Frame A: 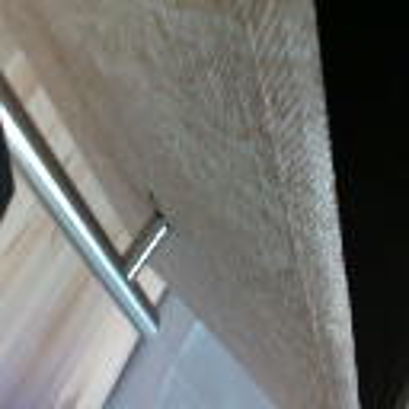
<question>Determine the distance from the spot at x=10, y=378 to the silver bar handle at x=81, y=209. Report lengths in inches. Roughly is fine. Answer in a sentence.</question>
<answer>A straight line from the spot at x=10, y=378 to the silver bar handle at x=81, y=209 would be 17 inches long.</answer>
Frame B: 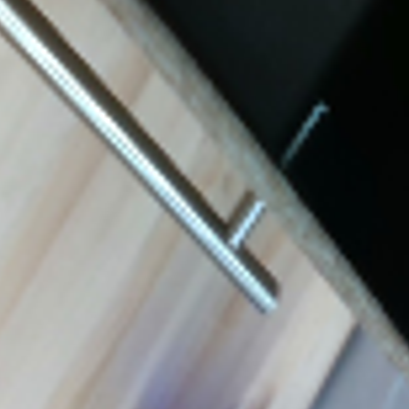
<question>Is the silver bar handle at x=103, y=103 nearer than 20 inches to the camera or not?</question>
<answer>Yes.</answer>
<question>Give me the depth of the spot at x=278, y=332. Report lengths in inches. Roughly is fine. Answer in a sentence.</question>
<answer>The spot at x=278, y=332 lies at roughly 28 inches from the camera.</answer>
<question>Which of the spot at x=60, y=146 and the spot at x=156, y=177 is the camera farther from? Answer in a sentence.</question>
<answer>Between the spot at x=60, y=146 and the spot at x=156, y=177, the object deeper in the scene is the spot at x=60, y=146.</answer>
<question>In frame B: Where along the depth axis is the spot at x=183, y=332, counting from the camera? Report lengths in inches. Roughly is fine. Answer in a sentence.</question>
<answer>The z-distance from the camera to the spot at x=183, y=332 is 26 inches.</answer>
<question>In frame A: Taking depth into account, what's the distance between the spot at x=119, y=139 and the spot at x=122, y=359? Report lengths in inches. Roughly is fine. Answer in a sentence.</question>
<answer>A straight line from the spot at x=119, y=139 to the spot at x=122, y=359 would be 20 inches long.</answer>
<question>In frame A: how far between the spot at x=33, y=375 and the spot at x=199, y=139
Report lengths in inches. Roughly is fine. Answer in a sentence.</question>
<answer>distance from the spot at x=33, y=375 to the spot at x=199, y=139 is roughly 20 inches</answer>
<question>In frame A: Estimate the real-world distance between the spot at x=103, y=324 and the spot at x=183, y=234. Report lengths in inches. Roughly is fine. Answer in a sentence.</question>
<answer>The direct distance between the spot at x=103, y=324 and the spot at x=183, y=234 works out to 18 inches.</answer>
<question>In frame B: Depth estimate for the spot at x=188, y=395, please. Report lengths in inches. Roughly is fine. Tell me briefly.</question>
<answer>The camera depth at the spot at x=188, y=395 is 28 inches.</answer>
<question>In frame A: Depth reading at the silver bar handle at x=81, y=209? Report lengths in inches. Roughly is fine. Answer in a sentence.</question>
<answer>The photo places the silver bar handle at x=81, y=209 at a depth of 6 inches.</answer>
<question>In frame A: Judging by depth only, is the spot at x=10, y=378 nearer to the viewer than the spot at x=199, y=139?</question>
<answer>No.</answer>
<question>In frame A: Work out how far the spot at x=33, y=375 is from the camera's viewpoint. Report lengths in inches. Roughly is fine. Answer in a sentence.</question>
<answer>The camera is separated from the spot at x=33, y=375 by 21 inches.</answer>
